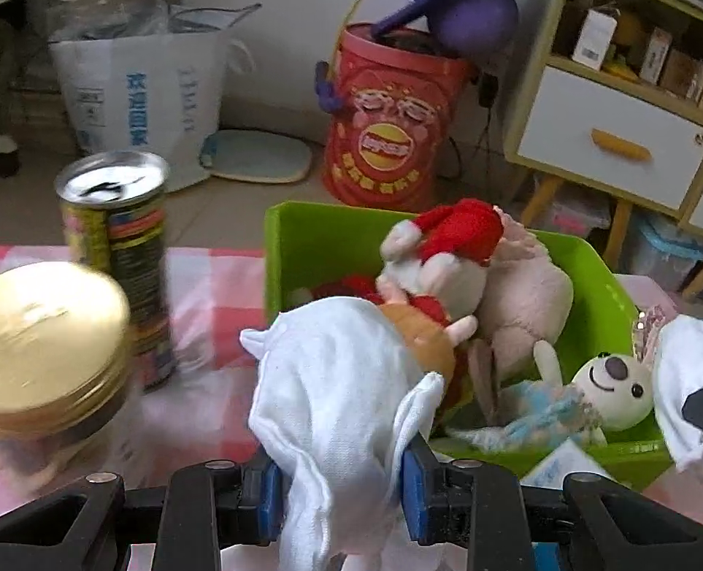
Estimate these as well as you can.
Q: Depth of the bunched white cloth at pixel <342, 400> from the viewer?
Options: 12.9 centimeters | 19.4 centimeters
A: 12.9 centimeters
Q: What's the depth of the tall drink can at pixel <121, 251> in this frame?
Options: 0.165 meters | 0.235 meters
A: 0.235 meters
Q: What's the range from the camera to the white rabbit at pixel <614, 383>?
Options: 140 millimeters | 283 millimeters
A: 283 millimeters
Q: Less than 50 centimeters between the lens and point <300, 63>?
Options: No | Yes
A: No
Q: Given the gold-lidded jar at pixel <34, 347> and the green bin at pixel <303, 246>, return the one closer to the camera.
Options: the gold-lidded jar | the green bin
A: the gold-lidded jar
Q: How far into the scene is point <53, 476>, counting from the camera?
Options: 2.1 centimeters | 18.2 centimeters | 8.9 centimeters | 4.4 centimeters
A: 18.2 centimeters
